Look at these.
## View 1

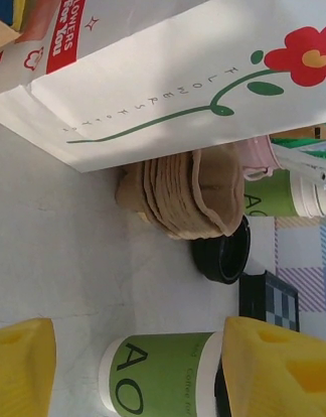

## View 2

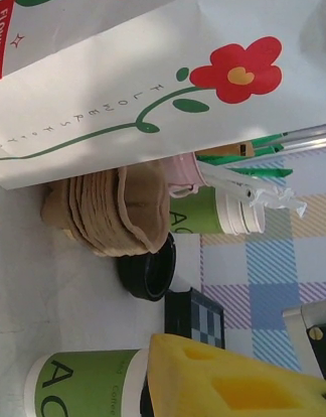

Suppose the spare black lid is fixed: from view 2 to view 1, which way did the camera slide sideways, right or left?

left

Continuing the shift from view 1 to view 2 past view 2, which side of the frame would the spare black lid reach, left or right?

left

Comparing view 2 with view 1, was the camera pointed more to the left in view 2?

no

